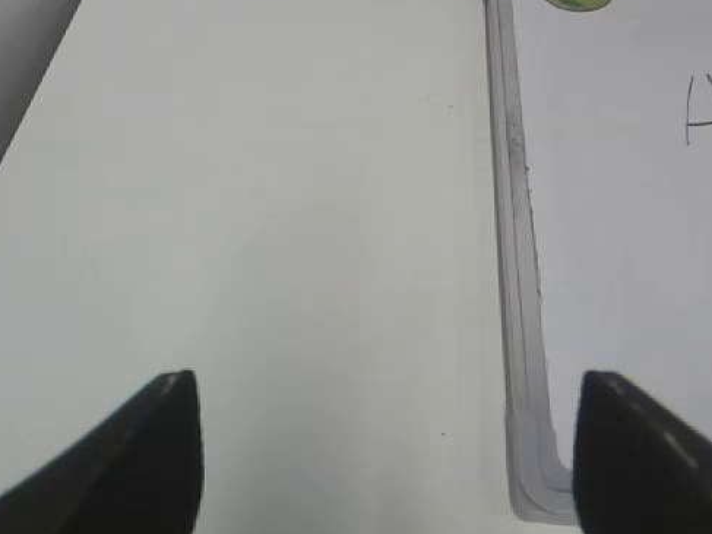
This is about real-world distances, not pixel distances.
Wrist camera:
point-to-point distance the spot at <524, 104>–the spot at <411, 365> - 8.3 in
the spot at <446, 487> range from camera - 13.4 in
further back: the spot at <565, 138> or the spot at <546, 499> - the spot at <565, 138>
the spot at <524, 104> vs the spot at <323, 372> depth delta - 4.2 in
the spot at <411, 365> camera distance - 14.9 in
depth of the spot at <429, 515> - 13.2 in
